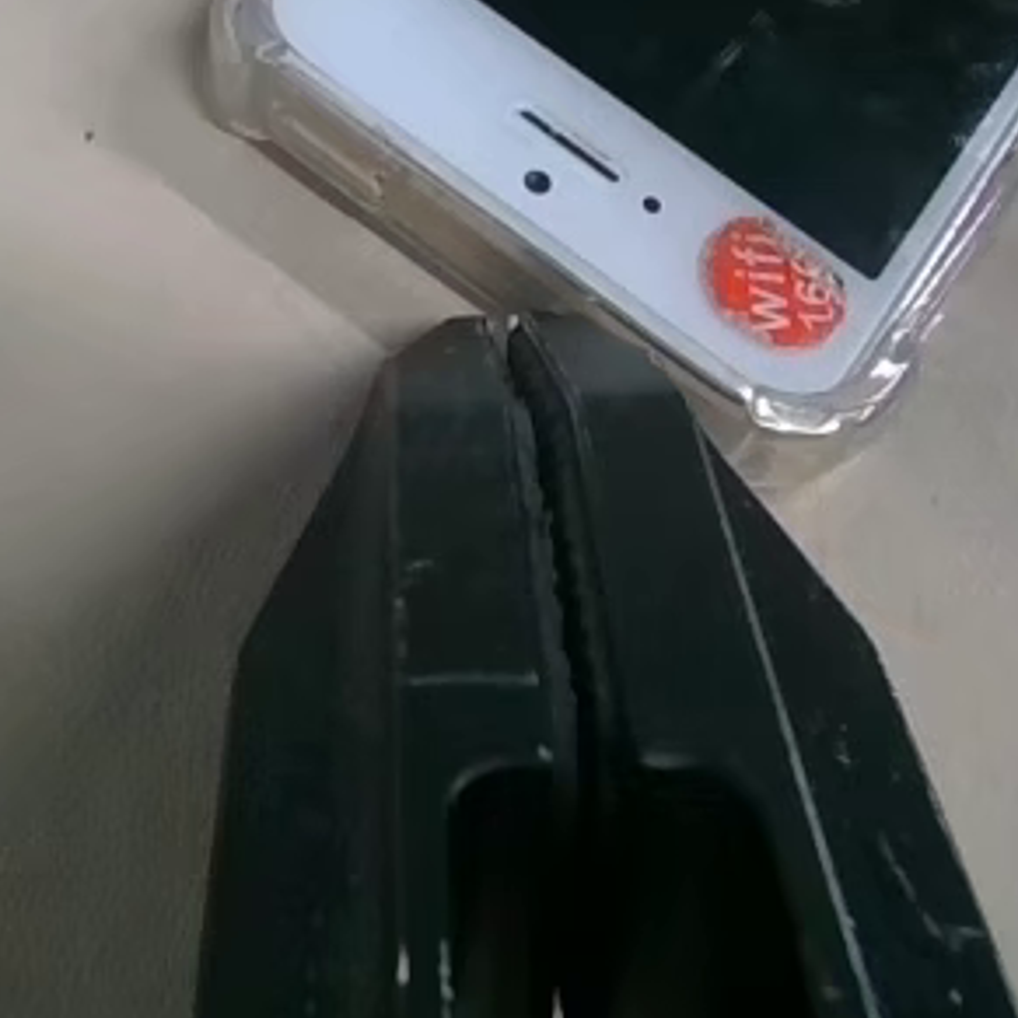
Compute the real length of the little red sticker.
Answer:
0.5 inches.
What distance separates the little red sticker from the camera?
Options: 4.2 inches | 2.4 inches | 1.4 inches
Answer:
4.2 inches
